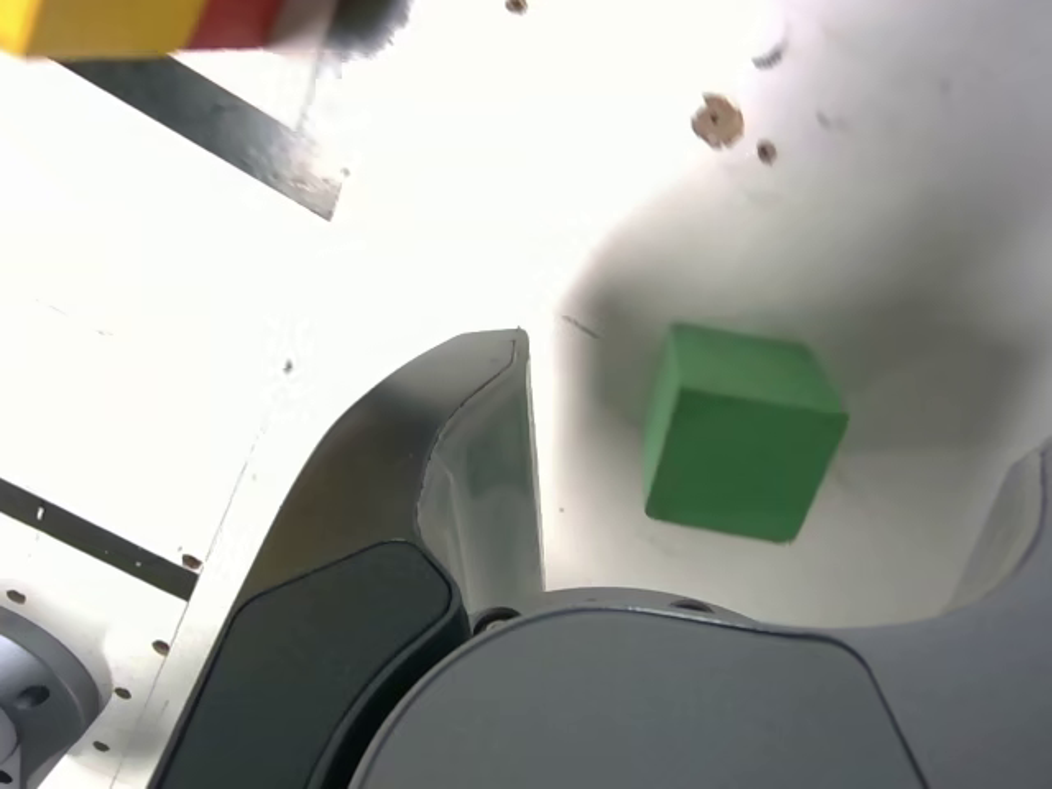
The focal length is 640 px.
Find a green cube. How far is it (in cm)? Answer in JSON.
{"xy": [747, 419], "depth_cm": 14.9}
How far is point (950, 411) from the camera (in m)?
0.183
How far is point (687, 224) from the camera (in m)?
0.170
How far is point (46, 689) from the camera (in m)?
0.301
